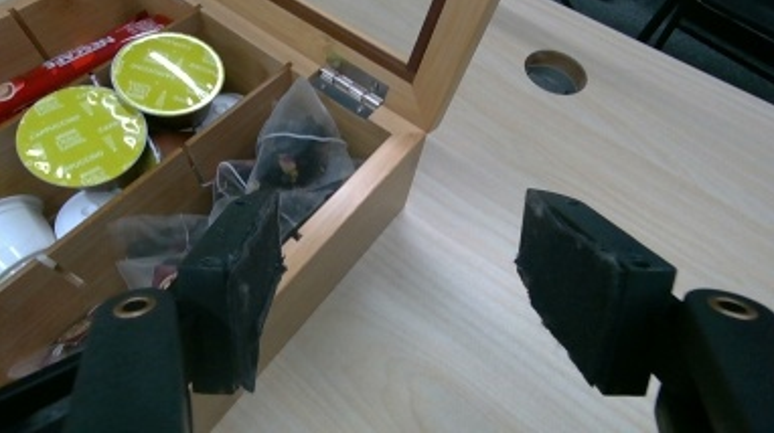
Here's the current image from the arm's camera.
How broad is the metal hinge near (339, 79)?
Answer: 1.9 cm
